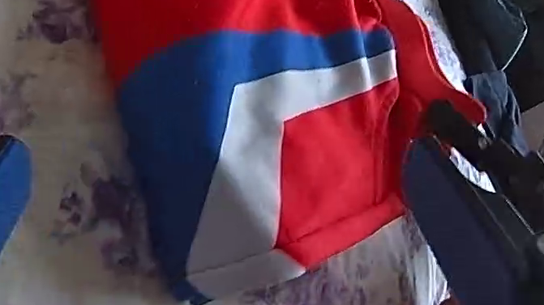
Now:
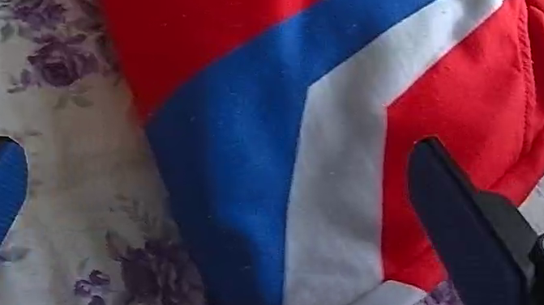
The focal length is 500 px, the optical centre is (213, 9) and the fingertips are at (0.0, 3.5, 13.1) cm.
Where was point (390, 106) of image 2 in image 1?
[286, 122]
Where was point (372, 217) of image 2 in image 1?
[272, 198]
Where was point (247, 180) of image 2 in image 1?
[188, 146]
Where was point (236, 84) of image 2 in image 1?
[183, 73]
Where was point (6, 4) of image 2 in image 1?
out of view
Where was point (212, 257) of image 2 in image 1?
[155, 197]
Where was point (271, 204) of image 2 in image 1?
[203, 167]
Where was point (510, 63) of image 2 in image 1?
[371, 129]
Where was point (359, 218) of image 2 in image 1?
[263, 196]
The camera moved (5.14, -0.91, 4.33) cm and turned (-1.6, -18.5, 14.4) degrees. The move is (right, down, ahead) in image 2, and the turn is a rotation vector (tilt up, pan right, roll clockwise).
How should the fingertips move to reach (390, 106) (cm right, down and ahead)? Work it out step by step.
Same point in image 1: (286, 122)
Lens distortion: large, but it has little effect on this depth
Without the rotation = (286, 122) rotated by (1.6, 18.5, -14.4) degrees = (491, 74)
Disparity in x = 491 - 390 = 101 px
Pixels from centre = 491 - 213 = 278 px
Depth = (focal length × move right - pixels from centre × move ahead) / disparity = (500 × 5.14 - 278 × 4.33) / 101 = (2570 - 1203.74) / 101 = 1366.26 / 101 = 13.5 cm
Right of the camera ≈ 5.1 cm
Down from the camera ≈ 2.8 cm
From the fingertips = (right, down, depth) - fingertips = (5.1, 2.8, 13.5) - (0.0, 3.5, 13.1) = (5.1, -0.7, 0.4) cm
Between the fingers? no
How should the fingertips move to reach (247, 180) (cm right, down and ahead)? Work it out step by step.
Same point in image 1: (188, 146)
Lens distortion: small
Without the rotation = (188, 146) rotated by (1.6, 18.5, -14.4) degrees = (386, 118)
Disparity in x = 386 - 247 = 139 px
Pixels from centre = 386 - 213 = 173 px
Depth = (focal length × move right - pixels from centre × move ahead) / disparity = (500 × 5.14 - 173 × 4.33) / 139 = (2570 - 749.09) / 139 = 1820.91 / 139 = 13.1 cm
Right of the camera ≈ 0.9 cm
Down from the camera ≈ 4.7 cm
From the fingertips = (right, down, depth) - fingertips = (0.9, 4.7, 13.1) - (0.0, 3.5, 13.1) = (0.9, 1.2, 0.0) cm
Between the fingers? maybe
